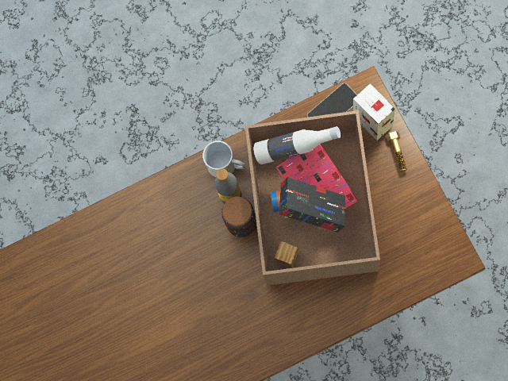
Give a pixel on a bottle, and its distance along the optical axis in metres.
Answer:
[226,185], 3.065 metres

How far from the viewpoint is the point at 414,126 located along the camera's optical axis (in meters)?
3.937

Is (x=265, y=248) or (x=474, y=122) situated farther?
(x=474, y=122)

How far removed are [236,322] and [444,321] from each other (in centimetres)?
90.6

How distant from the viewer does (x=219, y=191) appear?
10.160ft

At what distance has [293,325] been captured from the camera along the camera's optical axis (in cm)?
314.0

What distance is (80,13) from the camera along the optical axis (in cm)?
412.8

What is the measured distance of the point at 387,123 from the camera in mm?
3171

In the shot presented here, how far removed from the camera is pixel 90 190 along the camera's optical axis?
397.2 centimetres

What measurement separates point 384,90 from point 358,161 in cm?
21.6

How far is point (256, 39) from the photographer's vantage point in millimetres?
4054

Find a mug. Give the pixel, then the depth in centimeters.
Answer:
(220, 158), 326.1 centimeters

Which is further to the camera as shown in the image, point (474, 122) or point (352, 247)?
point (474, 122)

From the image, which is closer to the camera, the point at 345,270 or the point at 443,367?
the point at 345,270

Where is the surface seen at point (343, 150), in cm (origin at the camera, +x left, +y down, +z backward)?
(-24.5, -11.0, -324.0)

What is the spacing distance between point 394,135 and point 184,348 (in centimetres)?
80.8

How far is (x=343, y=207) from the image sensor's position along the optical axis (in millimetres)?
3050

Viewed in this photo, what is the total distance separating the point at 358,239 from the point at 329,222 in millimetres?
194

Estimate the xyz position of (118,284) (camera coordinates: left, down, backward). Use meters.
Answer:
(0.367, 0.255, -3.203)
